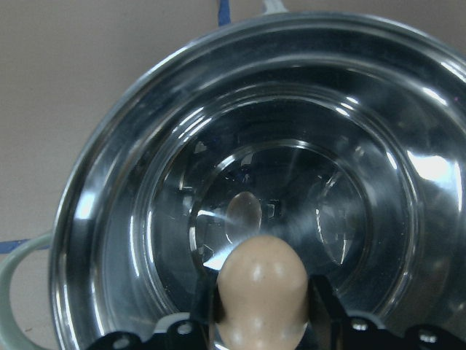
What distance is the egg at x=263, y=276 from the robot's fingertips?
3.2 centimeters, roughly.
